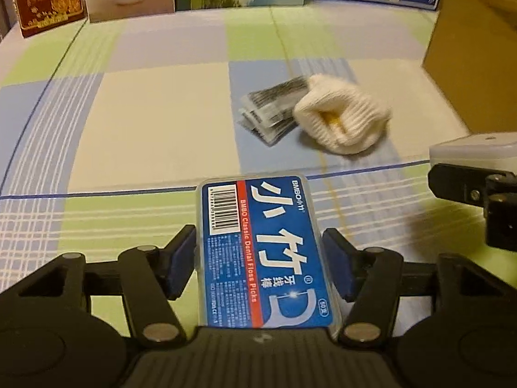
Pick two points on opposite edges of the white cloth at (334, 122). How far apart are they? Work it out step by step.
Physical span ≈ 5.8 cm
Edges: (320, 144), (358, 87)
Span in pixels = √((358 − 320)² + (144 − 87)²) = 69 px
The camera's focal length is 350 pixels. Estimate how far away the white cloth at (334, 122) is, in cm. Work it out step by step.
Depth = focal length × physical span / span in pixels = 350 × 5.8 / 69 = 29.4 cm
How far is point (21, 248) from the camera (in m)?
0.210
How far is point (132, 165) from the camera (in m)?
0.278
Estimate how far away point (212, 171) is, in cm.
28.0
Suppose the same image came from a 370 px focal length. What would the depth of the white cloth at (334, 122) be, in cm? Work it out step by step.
Depth = focal length × physical span / span in pixels = 370 × 5.8 / 69 = 31.1 cm
